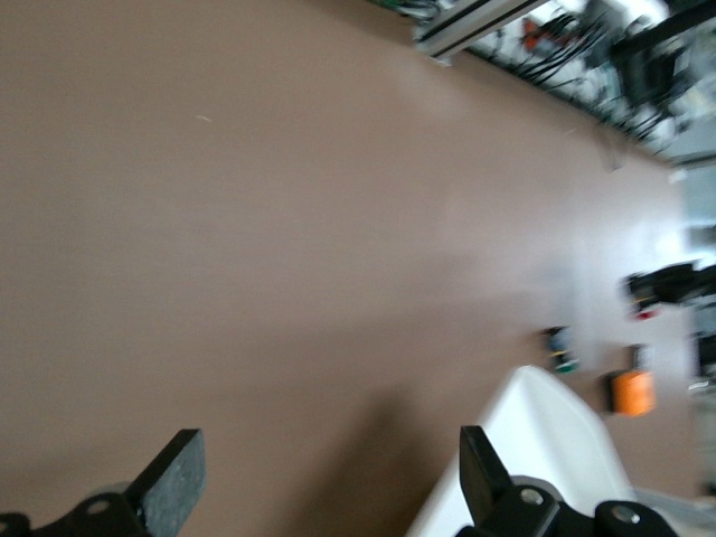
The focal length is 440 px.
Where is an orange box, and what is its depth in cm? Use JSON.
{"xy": [632, 386], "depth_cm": 86.8}
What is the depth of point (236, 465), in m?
0.39
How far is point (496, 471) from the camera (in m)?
0.12
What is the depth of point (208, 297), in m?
0.39
